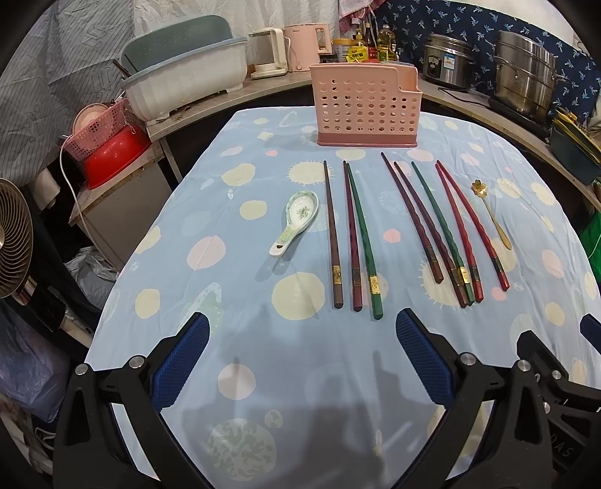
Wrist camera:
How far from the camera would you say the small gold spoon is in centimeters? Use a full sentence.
The camera depth at the small gold spoon is 23.5 centimetres.
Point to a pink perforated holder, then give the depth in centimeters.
x=366, y=105, 31.6 centimetres
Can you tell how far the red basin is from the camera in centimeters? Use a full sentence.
Along the camera's viewing axis, the red basin is 50.7 centimetres out.
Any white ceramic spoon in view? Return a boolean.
True
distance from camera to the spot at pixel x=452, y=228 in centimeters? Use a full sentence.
In camera coordinates, the spot at pixel x=452, y=228 has a depth of 23.1 centimetres.
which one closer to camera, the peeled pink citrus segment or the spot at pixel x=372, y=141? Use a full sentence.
There isn't a peeled pink citrus segment in this view.
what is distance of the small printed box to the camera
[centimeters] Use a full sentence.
This photo doesn't show any small printed box.
